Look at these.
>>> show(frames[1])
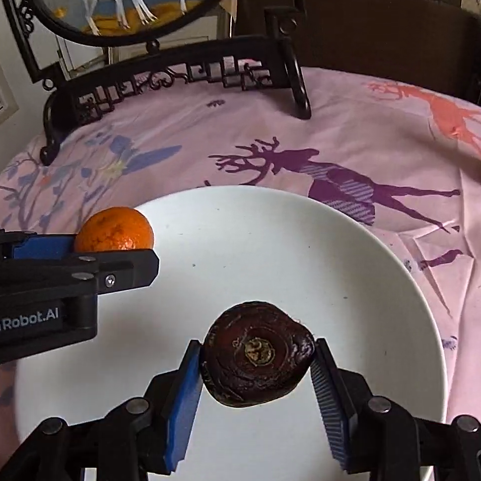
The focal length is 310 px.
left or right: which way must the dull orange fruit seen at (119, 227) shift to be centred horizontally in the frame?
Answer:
Right
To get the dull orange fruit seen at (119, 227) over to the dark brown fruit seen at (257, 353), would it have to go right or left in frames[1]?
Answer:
Right
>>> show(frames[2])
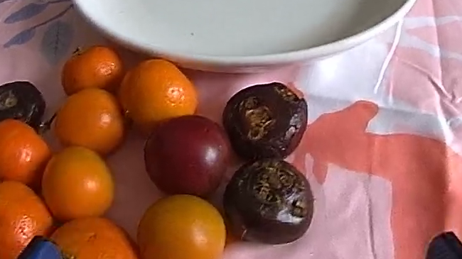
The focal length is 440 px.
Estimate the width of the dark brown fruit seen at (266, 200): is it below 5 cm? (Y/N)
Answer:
Y
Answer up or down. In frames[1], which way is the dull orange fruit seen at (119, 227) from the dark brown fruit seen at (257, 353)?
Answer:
Up
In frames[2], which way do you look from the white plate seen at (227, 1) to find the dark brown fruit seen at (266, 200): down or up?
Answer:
Down
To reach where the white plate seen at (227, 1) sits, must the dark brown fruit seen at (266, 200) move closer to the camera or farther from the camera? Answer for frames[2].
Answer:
Farther
